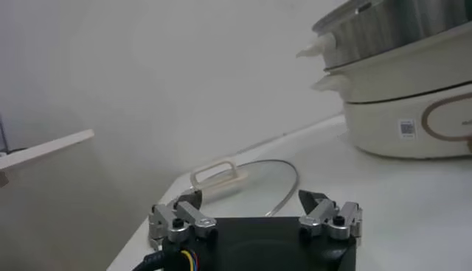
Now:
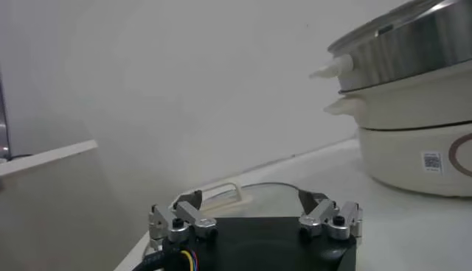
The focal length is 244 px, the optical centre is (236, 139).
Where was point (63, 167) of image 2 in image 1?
[60, 158]
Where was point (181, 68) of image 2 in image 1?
[171, 53]
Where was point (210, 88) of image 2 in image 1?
[201, 72]
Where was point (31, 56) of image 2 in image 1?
[15, 47]
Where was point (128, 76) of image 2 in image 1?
[118, 63]
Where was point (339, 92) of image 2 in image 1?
[324, 70]
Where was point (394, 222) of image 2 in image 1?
[376, 185]
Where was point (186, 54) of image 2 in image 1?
[174, 38]
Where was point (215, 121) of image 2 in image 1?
[208, 104]
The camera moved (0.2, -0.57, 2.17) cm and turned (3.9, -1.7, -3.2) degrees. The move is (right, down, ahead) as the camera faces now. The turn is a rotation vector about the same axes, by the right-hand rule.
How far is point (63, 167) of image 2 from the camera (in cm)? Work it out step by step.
Same point in image 1: (60, 158)
Lens distortion: small
Without the rotation = (60, 158) rotated by (-3.9, 1.7, 3.2) degrees = (69, 165)
Disparity in x = 69 - 63 = 6 px, too small to triangulate
Depth ≈ 76.1 cm
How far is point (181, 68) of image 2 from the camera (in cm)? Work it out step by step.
Same point in image 1: (171, 53)
Lens distortion: small
Without the rotation = (171, 53) rotated by (-3.9, 1.7, 3.2) degrees = (184, 69)
Disparity in x = 184 - 181 = 3 px, too small to triangulate
Depth ≈ 67.7 cm
